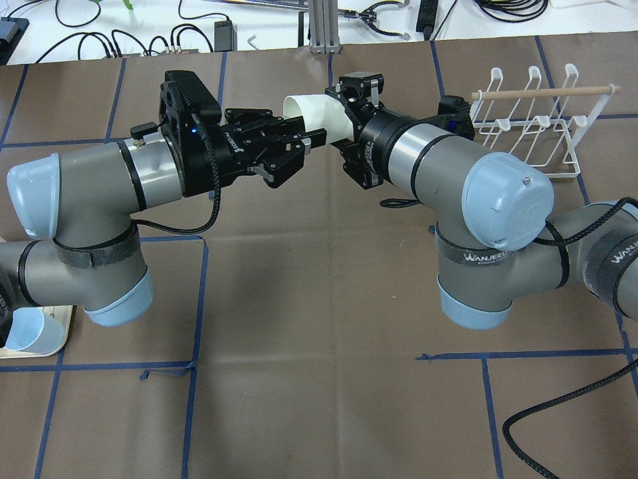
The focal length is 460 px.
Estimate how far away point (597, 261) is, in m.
0.431
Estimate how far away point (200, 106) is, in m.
0.446
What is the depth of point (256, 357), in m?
0.797
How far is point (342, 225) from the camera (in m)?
0.891
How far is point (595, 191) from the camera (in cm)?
89.6
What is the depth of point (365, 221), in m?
0.890
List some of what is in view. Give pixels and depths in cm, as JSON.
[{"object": "white cup drying rack", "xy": [567, 141], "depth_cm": 92.7}, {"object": "reacher grabber tool", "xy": [369, 12], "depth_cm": 122.0}, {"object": "aluminium frame post", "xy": [323, 36], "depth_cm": 102.8}, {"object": "black power adapter", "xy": [428, 8], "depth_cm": 120.7}]
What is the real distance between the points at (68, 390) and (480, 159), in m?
0.763
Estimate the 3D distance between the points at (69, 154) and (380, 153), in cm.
30.9
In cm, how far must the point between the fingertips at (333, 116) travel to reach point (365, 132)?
13.7
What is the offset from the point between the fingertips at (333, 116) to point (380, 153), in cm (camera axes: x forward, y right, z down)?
-14.6, 4.7, 7.8
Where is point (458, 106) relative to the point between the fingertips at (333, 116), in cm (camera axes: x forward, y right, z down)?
-11.2, 14.0, 1.9
